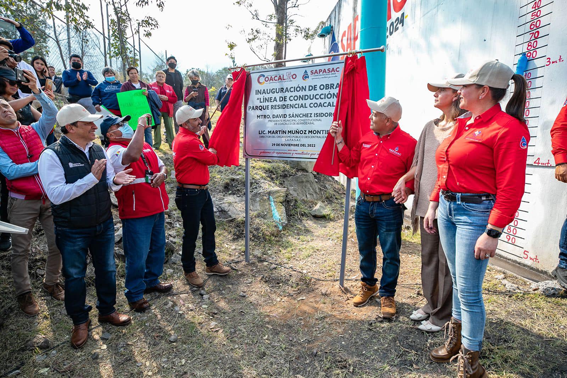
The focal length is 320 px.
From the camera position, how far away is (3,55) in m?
3.49

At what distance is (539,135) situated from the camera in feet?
11.2

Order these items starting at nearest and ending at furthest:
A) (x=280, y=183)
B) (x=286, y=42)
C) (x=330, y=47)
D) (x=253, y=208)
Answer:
(x=253, y=208) → (x=280, y=183) → (x=330, y=47) → (x=286, y=42)

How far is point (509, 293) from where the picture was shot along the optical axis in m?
3.43

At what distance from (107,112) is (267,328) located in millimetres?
5782

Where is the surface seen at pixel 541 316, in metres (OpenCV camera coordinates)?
(2.44, 1.20, 3.07)

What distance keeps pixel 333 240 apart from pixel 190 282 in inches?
96.1

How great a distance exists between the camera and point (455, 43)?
14.8ft

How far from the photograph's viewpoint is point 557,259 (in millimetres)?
3342

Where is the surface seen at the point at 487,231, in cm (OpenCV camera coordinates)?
(121, 25, 192)

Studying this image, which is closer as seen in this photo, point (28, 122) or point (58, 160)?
point (58, 160)

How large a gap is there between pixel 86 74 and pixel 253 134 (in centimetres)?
452

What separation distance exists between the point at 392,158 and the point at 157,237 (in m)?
2.62

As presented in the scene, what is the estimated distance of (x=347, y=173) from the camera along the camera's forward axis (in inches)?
136

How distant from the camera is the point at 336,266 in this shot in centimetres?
444

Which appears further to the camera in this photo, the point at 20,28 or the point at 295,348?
the point at 20,28

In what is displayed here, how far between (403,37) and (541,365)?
542cm

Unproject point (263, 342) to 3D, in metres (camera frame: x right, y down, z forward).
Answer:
(-0.18, 1.39, 2.95)

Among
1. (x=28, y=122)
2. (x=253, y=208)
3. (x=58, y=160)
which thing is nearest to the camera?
(x=58, y=160)

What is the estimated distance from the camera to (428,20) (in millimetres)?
5117

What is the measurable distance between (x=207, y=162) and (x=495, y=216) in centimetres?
279

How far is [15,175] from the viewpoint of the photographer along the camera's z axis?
300 centimetres

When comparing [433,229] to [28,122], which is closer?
[433,229]
